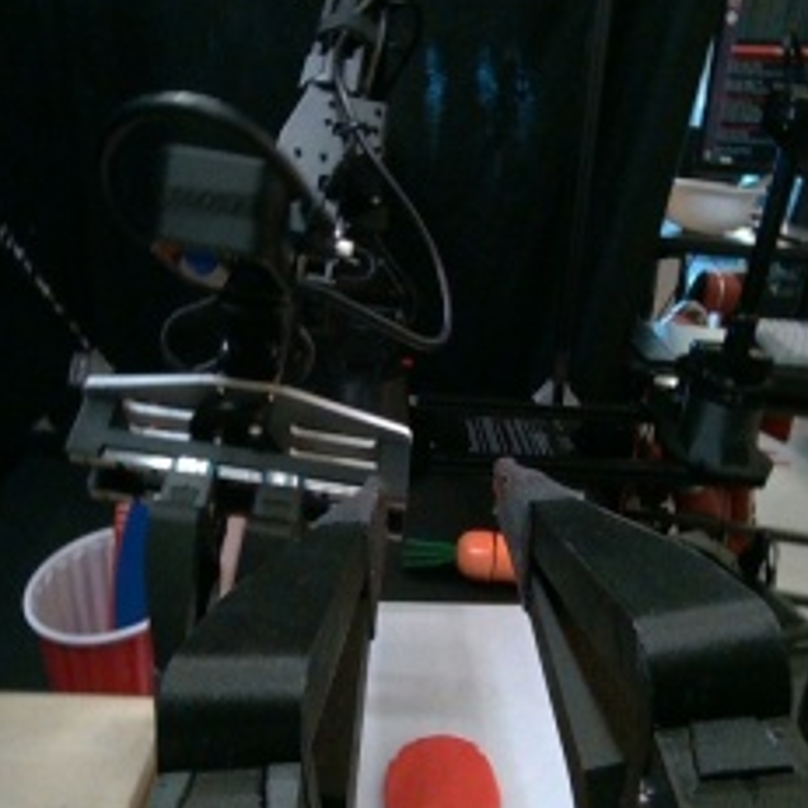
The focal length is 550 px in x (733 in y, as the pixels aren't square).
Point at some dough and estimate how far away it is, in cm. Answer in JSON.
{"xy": [438, 799], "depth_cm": 32.3}
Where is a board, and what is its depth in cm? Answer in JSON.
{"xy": [449, 673], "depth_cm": 40.8}
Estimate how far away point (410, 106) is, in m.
0.703
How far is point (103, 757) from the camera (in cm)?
23.8
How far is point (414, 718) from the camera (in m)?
0.376
